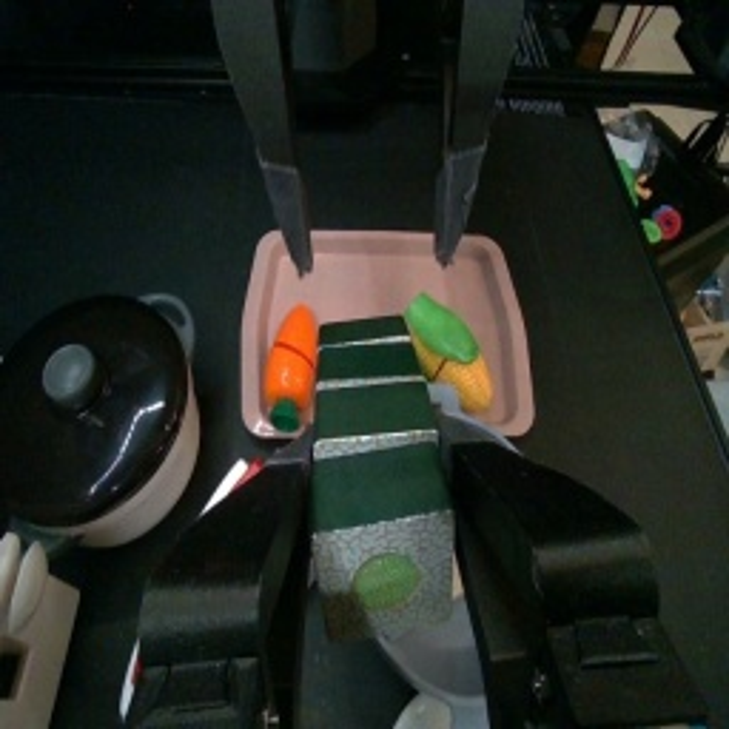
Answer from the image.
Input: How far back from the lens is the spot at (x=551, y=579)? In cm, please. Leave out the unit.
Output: 7.2
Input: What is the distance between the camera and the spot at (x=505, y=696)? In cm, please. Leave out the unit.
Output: 9.9
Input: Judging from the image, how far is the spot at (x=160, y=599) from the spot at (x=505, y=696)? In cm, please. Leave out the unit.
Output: 7.5
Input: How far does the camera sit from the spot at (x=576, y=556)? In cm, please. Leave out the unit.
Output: 7.3
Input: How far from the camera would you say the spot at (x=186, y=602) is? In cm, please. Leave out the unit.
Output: 7.0
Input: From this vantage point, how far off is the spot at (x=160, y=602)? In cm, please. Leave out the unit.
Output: 7.0
